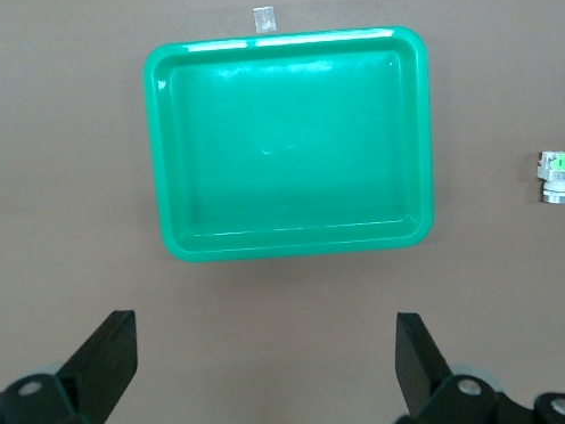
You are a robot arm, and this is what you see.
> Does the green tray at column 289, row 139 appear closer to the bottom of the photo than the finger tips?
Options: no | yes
no
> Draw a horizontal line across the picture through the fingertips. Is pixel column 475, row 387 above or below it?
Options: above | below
below
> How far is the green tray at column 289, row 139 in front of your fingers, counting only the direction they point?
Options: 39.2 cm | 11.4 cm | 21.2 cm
39.2 cm
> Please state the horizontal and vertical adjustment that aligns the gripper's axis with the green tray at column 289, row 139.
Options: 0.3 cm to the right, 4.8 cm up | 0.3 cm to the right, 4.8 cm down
0.3 cm to the right, 4.8 cm up
